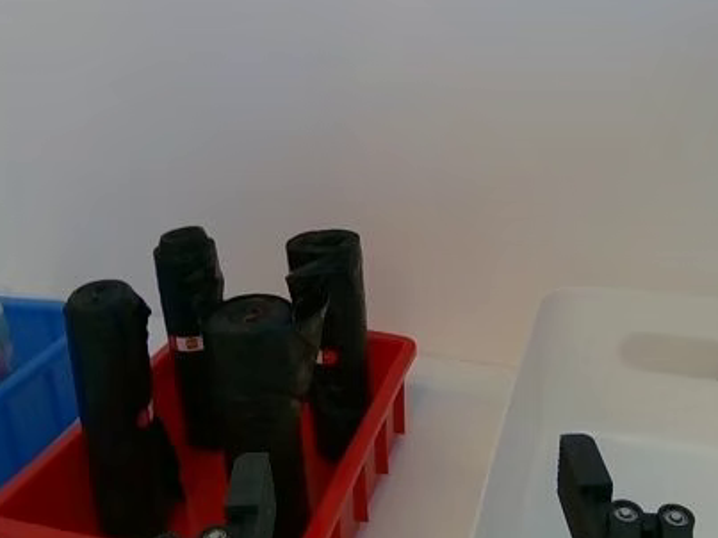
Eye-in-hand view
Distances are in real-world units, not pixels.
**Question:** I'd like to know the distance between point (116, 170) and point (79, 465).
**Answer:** 316 mm

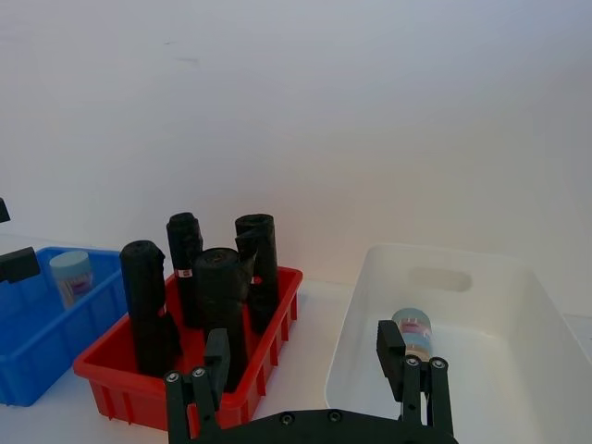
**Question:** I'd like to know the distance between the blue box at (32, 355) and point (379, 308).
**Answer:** 418 mm

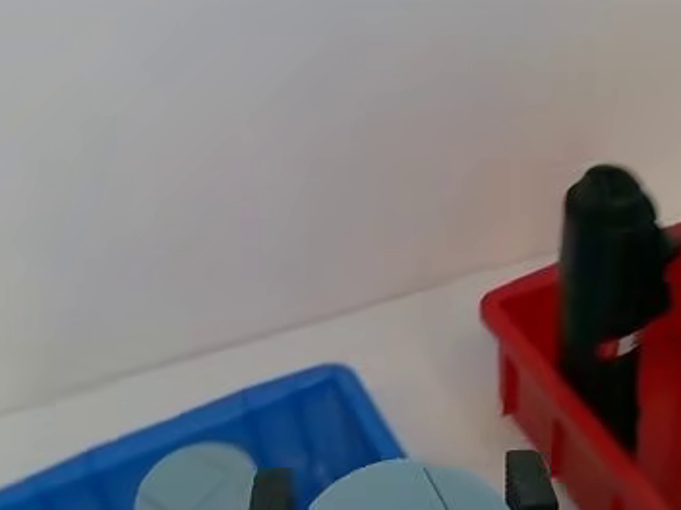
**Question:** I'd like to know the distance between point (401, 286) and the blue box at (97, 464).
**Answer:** 237 mm

